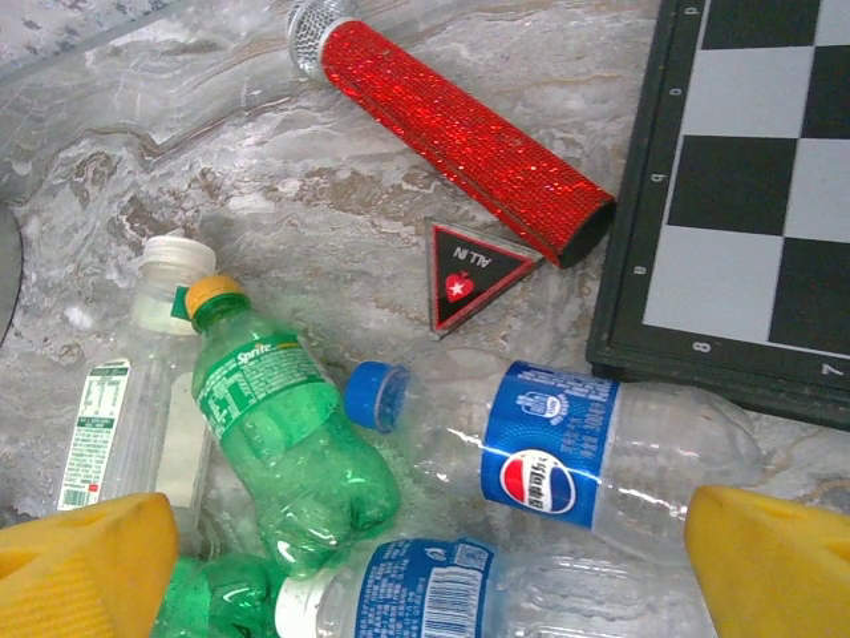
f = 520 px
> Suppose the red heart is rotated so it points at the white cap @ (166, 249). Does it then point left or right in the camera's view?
left
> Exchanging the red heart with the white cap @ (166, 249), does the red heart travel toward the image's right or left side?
left
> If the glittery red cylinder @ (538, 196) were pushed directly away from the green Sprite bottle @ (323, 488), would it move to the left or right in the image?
right
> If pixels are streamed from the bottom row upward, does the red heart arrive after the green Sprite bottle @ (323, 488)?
yes
